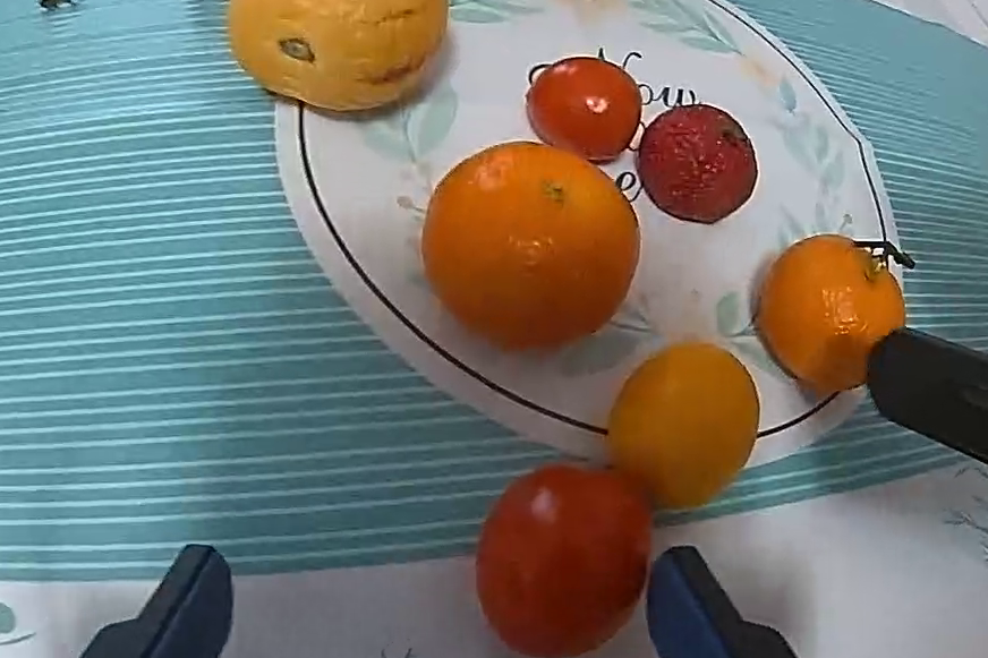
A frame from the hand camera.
Which is shorter in length in real life, the small red fruit located at 696,160 or the large orange fruit located at 526,231? small red fruit
To put the small red fruit located at 696,160 where the large orange fruit located at 526,231 is, should it go right or left in the photo? left
